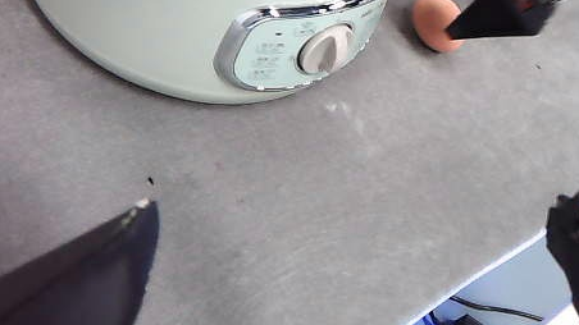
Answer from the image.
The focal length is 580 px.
Which way the egg moves to reach the knob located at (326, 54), left or right in the image: left.
the depth move for the knob to reach the egg, relative to the camera, is farther
